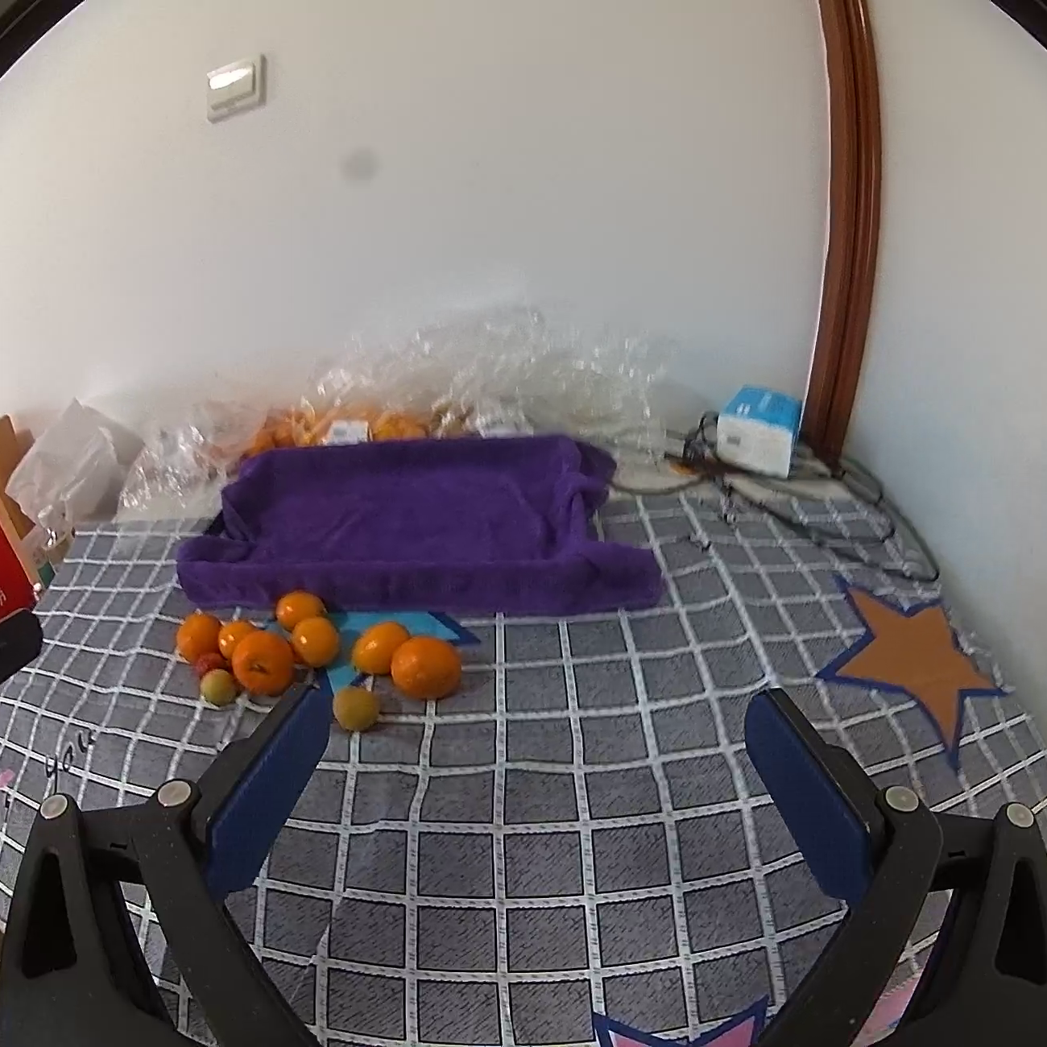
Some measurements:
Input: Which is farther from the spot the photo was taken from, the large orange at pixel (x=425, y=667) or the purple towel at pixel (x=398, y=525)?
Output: the purple towel
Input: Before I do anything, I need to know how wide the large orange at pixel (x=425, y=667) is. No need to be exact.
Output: 4 cm
